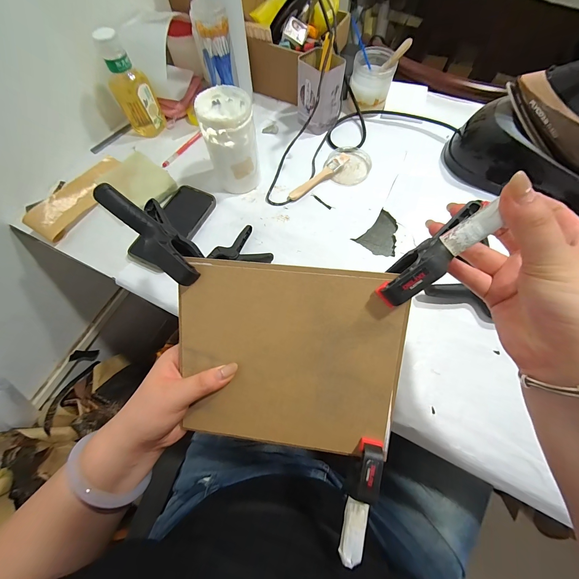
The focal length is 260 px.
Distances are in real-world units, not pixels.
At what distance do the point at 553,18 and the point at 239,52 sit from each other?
1923 millimetres

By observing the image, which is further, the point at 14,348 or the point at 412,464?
the point at 14,348

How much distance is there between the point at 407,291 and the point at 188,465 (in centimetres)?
48.6

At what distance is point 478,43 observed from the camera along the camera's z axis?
152.8cm

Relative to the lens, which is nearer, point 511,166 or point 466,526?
point 466,526

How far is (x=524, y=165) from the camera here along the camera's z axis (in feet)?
1.72

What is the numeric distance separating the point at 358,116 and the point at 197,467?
752mm

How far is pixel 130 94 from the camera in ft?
1.64

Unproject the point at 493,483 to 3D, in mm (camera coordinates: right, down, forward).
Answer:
(250, 238, 321)

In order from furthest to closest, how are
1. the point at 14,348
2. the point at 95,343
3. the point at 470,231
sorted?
the point at 95,343
the point at 14,348
the point at 470,231

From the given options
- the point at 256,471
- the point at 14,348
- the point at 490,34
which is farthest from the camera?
the point at 490,34

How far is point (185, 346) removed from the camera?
0.845ft

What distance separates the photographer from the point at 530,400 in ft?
0.66

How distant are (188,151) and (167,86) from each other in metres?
0.12

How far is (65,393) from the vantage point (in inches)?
26.10

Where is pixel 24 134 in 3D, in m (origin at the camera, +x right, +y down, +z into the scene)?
(-0.406, -0.237, 0.402)

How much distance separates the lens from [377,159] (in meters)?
0.52

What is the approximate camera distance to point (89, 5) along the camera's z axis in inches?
17.65

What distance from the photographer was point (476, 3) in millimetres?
1419

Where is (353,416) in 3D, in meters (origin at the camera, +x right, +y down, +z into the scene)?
(0.061, 0.120, 0.246)

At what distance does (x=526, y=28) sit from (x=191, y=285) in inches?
89.92

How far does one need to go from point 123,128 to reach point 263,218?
40.4 cm

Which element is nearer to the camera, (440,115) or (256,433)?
(256,433)
